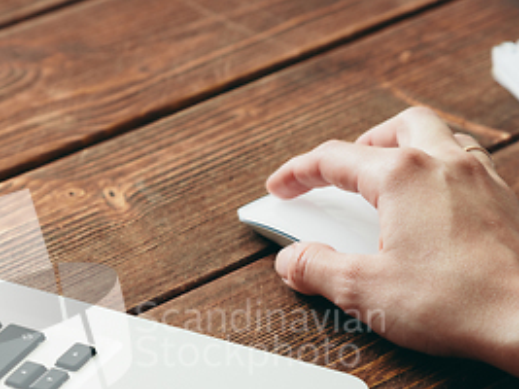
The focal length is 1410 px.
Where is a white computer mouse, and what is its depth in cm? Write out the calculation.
Pixel: (317, 220)
Opposite edges: (238, 212), (378, 226)
Span in pixels = √((378 − 238)² + (226 − 212)²) = 141 px
Real span ≈ 7.0 cm
Distance = focal length × real span ÷ span in pixels = 1410 × 7.0 ÷ 141 = 70.0 cm
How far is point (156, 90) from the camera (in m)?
0.861
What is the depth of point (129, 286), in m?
0.694
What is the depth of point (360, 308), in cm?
64.0
